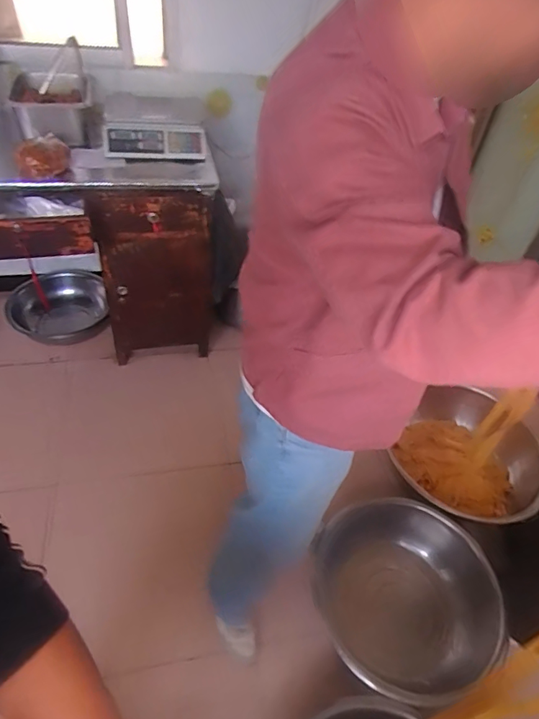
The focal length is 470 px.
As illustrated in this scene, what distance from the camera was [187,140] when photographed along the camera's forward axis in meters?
1.56

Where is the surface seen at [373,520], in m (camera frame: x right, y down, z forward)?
(0.351, 0.542, 1.586)

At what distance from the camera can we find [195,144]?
1.57 m

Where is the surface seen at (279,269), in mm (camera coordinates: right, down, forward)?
(14, -128, 667)

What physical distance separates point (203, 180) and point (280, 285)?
103.0 cm

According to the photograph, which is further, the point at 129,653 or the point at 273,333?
the point at 129,653

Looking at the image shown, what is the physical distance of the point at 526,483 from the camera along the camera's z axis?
1.62m

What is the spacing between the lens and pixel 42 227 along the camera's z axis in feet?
4.65

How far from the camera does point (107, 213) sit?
5.111ft

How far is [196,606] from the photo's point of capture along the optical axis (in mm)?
1408

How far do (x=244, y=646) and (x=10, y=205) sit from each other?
1.53m

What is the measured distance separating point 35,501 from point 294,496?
3.724ft

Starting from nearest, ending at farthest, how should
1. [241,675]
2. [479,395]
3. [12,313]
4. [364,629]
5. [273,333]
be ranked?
1. [273,333]
2. [241,675]
3. [364,629]
4. [479,395]
5. [12,313]

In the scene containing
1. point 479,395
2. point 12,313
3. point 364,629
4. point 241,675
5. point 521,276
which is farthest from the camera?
point 12,313

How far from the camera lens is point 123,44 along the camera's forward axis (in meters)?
1.63

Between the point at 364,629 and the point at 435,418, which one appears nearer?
the point at 364,629

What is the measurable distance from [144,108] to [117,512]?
138.8 centimetres

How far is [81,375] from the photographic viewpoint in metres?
2.08

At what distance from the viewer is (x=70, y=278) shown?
7.407 feet

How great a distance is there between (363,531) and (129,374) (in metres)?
1.18

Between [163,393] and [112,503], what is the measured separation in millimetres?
501

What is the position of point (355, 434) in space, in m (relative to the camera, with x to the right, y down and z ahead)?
(0.143, 0.125, 0.781)

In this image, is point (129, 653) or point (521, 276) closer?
point (521, 276)
